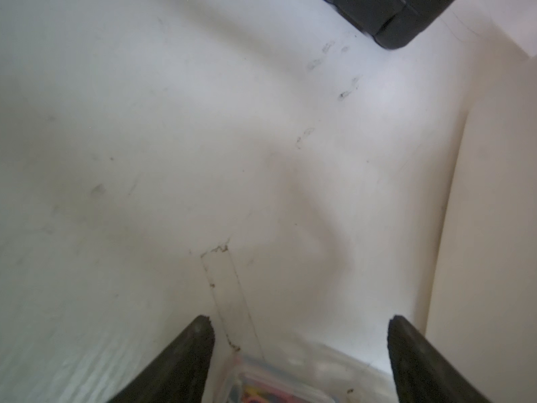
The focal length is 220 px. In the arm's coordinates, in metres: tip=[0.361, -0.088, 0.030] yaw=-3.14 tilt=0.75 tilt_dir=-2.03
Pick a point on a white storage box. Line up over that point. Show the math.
White storage box: pixel (508, 316)
Where the gripper would land: (288, 316)
Offset right in the image ≈ 0.073 m
Offset up in the image ≈ 0.006 m
Image right, in the arm's axes = (cos(yaw), sin(yaw)) = (cos(-3.14), sin(-3.14)) = (-1.000, -0.002)
Image up, in the arm's axes = (-sin(yaw), cos(yaw)) = (0.002, -1.000)
Move = offset right · image right + offset up · image up = 0.073 · (-1.000, -0.002) + 0.006 · (0.002, -1.000) = (-0.073, -0.006) m
Target = tip + move = (0.361, -0.088) + (-0.073, -0.006) = (0.288, -0.094) m
Length of the move = √((-0.073)² + (-0.006)²) = 0.073 m
Lined up before moving (within 0.02 m)? 0.073 ≥ 0.02, so no
